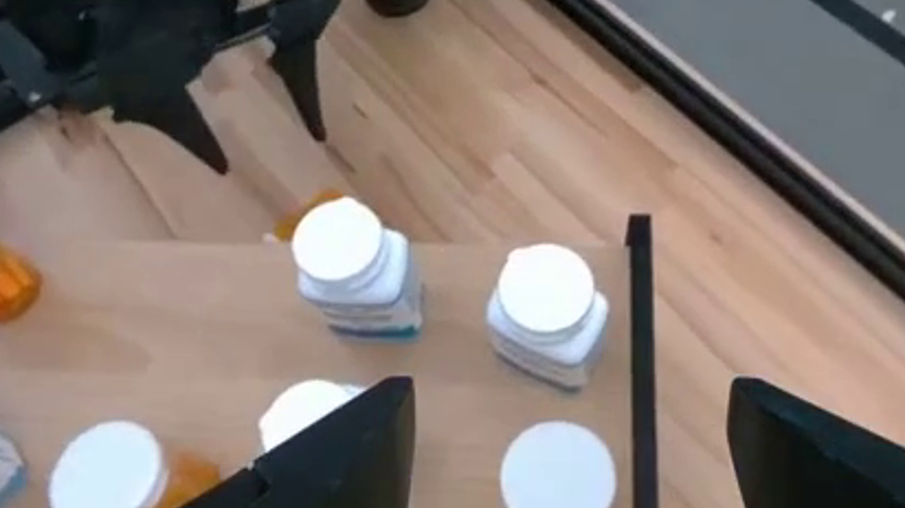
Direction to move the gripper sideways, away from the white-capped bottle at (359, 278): right.
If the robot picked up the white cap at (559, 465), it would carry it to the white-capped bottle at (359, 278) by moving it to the left in the frame.
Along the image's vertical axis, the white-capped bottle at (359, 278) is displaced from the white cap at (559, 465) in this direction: up.
